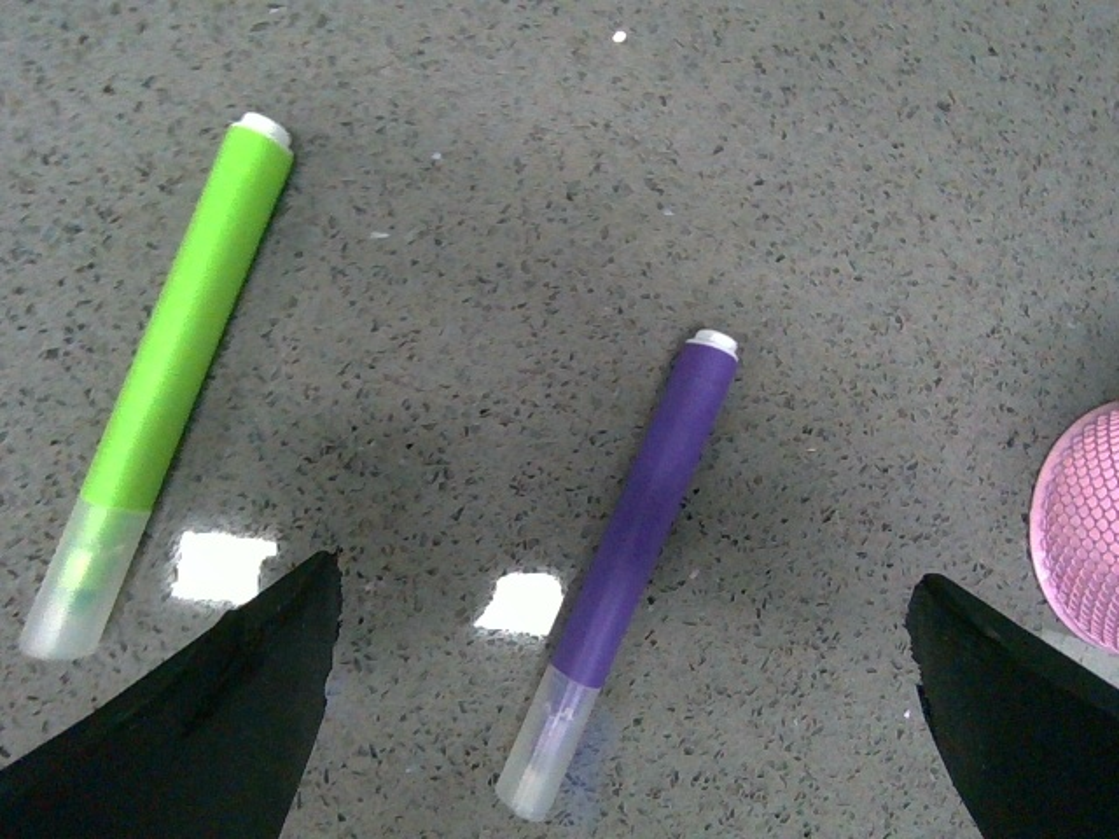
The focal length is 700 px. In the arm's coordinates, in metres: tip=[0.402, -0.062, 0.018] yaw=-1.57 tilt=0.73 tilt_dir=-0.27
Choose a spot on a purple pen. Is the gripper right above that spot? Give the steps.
Purple pen: at (625, 560)
Where the gripper would land: (516, 563)
Error right in the image ≈ 0.026 m
Error up in the image ≈ 0.001 m
Image right, in the arm's axes = (cos(yaw), sin(yaw)) = (cos(-1.57), sin(-1.57)) = (0.001, -1.000)
Image up, in the arm's axes = (-sin(yaw), cos(yaw)) = (1.000, 0.001)
Move = error right * image right + error up * image up = 0.026 * (0.001, -1.000) + 0.001 * (1.000, 0.001) = (0.001, -0.026) m
New position = tip + move = (0.402, -0.062) + (0.001, -0.026) = (0.403, -0.088) m
Distance to move = sqrt(0.001^2 + (-0.026)^2) = 0.026 m
Lined up (within 0.02 m)? 0.026 >= 0.02, so no
